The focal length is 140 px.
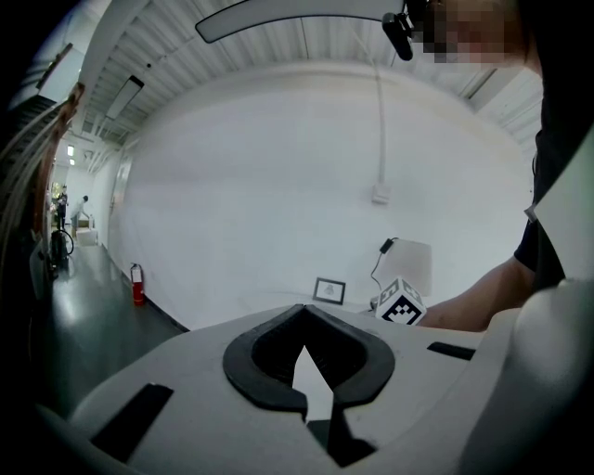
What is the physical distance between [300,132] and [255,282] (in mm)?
929

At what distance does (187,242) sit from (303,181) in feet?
3.03

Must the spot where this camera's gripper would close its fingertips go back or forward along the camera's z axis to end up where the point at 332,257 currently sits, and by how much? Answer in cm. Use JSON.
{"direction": "forward", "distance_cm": 58.1}

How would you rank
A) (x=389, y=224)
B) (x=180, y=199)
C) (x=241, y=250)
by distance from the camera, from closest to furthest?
1. (x=389, y=224)
2. (x=241, y=250)
3. (x=180, y=199)

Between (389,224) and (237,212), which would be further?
(237,212)

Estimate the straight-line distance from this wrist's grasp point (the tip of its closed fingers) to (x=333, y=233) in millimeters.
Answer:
610

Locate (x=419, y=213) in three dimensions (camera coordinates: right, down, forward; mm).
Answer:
(636, -119, 615)

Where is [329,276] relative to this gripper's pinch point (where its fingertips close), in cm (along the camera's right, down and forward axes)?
(14.0, 15.0, 58.1)

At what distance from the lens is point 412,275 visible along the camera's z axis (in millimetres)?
370

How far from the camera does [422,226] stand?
0.61 m

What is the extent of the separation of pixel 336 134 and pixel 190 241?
3.901ft

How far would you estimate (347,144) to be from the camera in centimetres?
68.7

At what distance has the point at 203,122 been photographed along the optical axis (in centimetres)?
89.1

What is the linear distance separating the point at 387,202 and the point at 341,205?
0.24 meters

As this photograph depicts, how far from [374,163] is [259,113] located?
33.49 inches

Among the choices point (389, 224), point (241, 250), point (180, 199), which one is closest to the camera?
point (389, 224)

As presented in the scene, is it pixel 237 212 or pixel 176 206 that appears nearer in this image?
pixel 237 212

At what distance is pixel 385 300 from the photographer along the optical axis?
219 mm

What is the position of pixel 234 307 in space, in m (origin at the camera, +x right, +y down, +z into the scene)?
(-0.247, 0.270, 0.469)

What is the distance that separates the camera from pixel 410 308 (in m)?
0.18

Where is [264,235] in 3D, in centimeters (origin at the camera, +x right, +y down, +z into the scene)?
(-19.7, -0.5, 75.9)

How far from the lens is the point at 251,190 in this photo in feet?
2.56

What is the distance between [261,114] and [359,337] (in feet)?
3.94

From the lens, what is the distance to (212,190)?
0.83 meters

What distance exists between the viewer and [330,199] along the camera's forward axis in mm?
700

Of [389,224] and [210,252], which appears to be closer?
[389,224]

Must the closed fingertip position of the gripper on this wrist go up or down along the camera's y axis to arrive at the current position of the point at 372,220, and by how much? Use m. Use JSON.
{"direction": "up", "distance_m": 0.133}
